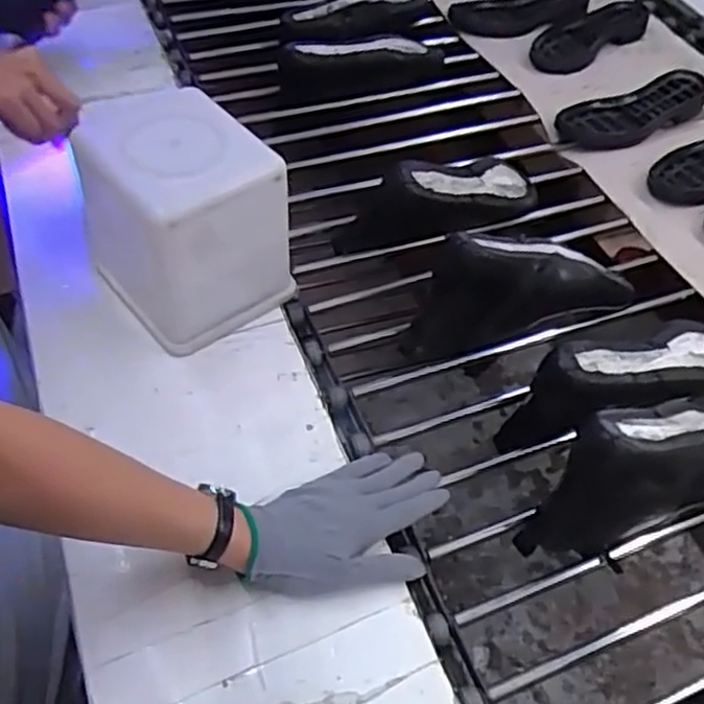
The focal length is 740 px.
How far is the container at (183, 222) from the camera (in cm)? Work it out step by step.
Edge pixels: (181, 88), (181, 355)
Actual span ≈ 24.2 cm
Span in the image = 355 - 88 = 267 px
Distance from the camera = focal length × actual span / span in the image = 740 × 24.2 / 267 = 67.1 cm
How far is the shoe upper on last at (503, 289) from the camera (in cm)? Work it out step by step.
Edge pixels: (399, 348), (628, 281)
Actual span ≈ 23.9 cm
Span in the image = √((628 - 399)² + (348 - 281)²) = 239 px
Distance from the camera = focal length × actual span / span in the image = 740 × 23.9 / 239 = 74.0 cm
